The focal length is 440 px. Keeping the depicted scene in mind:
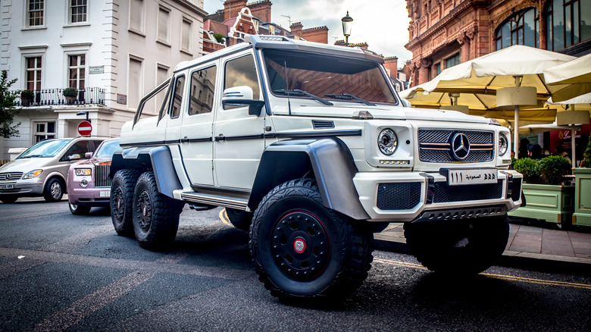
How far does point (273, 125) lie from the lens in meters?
3.92

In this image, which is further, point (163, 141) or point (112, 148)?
point (112, 148)

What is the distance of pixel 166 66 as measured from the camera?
28.1 metres

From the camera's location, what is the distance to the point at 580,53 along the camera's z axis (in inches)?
624

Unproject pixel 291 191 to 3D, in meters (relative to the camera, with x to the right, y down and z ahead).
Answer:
(-0.03, 0.20, 3.45)

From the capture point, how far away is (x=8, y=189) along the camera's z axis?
1236 centimetres

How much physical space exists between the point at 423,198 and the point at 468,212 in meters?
0.56

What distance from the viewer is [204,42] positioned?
36.9m

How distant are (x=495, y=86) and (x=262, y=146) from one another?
8400 millimetres

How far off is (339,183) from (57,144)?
42.4 feet

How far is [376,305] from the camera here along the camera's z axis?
140 inches

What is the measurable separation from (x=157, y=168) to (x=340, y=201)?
2.90 meters

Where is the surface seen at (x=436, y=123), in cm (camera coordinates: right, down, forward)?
(112, -34, 353)

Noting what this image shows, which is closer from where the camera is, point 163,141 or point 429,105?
point 163,141

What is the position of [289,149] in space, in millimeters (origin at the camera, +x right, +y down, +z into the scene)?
(-44, -127, 3449)

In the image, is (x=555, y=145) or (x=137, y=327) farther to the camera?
(x=555, y=145)

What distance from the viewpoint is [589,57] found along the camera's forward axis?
648 cm

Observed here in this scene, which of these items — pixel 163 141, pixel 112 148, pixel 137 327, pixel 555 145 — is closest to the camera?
pixel 137 327

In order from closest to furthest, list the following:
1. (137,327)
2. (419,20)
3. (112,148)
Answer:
(137,327) < (112,148) < (419,20)

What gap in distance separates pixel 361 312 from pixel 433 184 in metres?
1.10

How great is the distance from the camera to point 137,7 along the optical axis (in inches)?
1031

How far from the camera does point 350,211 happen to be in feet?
10.2

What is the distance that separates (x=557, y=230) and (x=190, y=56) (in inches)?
1073
